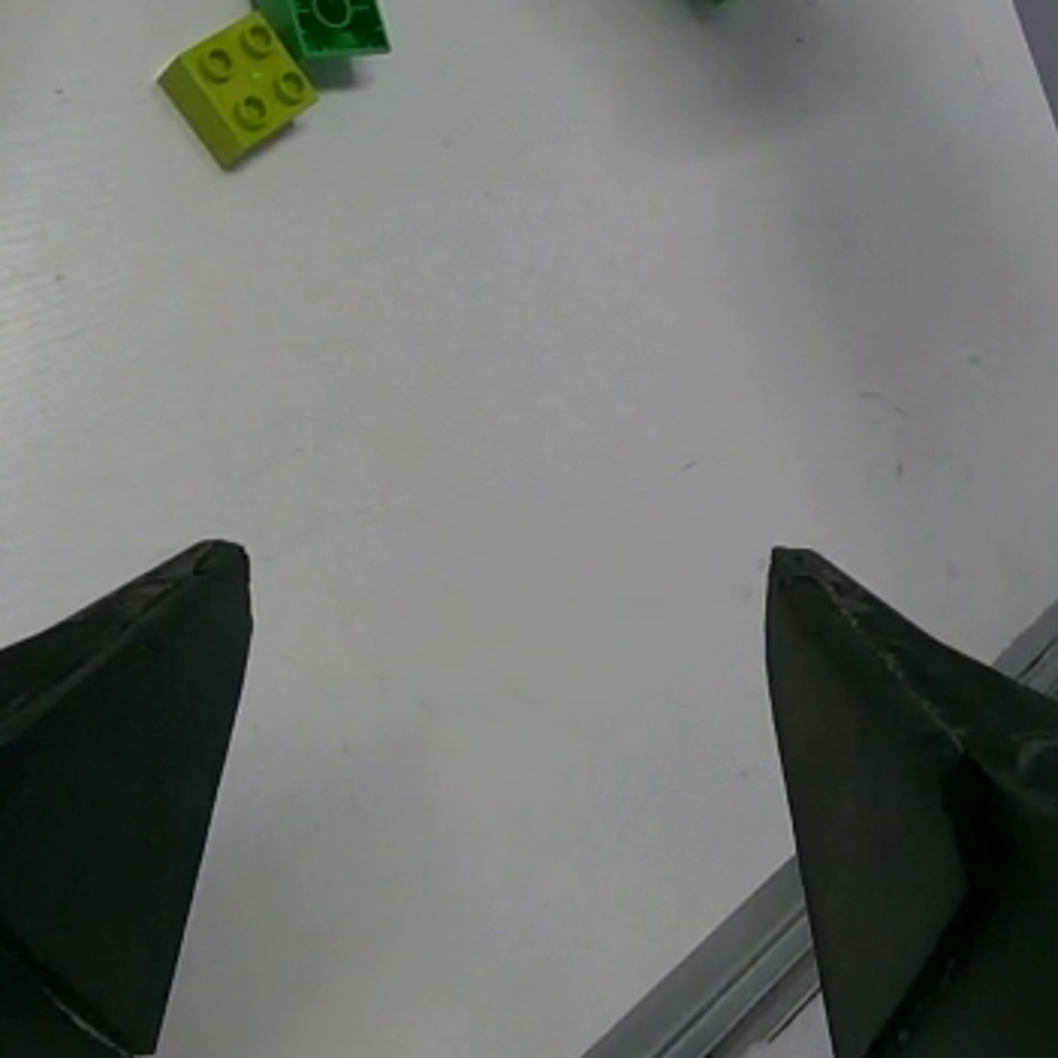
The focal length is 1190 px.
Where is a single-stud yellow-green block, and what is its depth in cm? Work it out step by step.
Pixel: (236, 88)
Edges: (190, 122), (288, 52)
Apparent span = sqrt((288 - 190)^2 + (122 - 52)^2) = 120 px
True span ≈ 3.6 cm
Depth = focal length * true span / apparent span = 1190 * 3.6 / 120 = 35.7 cm
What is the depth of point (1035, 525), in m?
0.59
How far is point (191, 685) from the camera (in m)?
0.13
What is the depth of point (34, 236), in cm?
32.3
